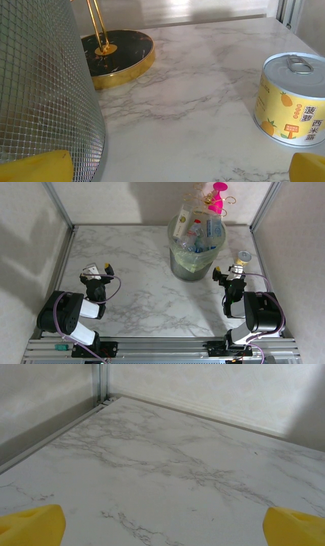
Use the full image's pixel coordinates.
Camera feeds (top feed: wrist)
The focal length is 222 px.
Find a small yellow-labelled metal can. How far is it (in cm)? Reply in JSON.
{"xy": [300, 99], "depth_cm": 17.9}
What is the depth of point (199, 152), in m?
0.213
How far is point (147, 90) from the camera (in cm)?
29.6
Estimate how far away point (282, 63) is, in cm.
22.1
